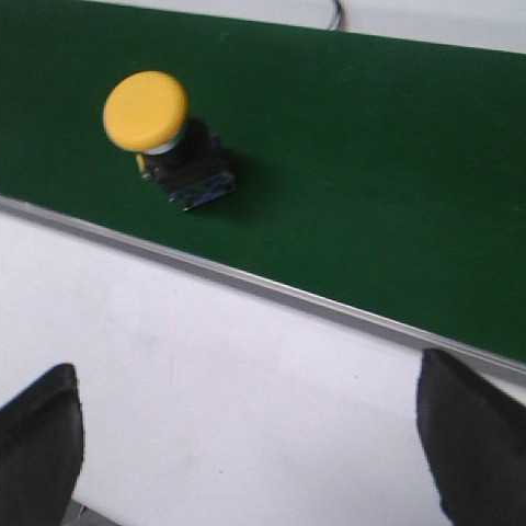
the yellow button - width - 3.4 cm
the yellow button distance from viewpoint - 21.6 cm
